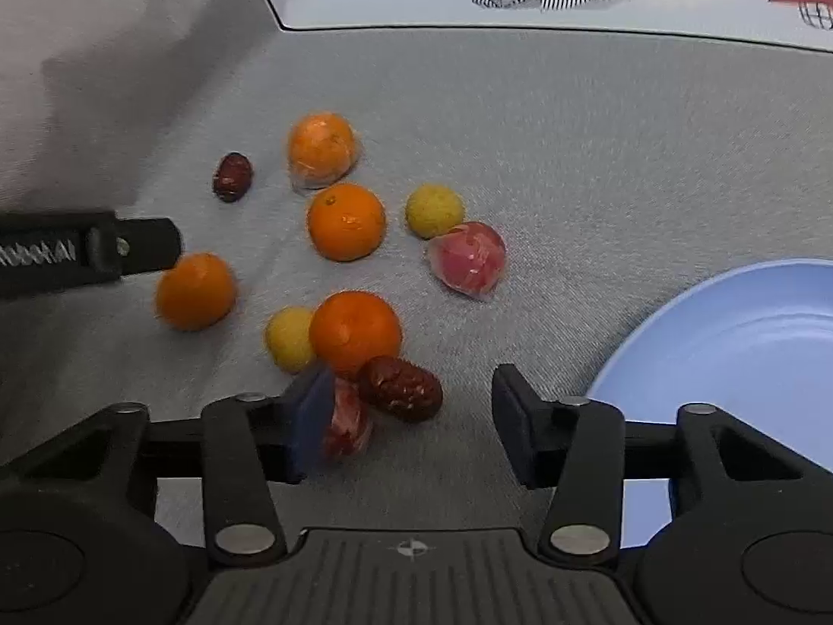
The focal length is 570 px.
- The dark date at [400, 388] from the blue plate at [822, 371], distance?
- 0.168 m
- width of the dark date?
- 0.022 m
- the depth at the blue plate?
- 0.177 m
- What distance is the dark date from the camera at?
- 0.206 m
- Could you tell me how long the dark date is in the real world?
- 0.034 m
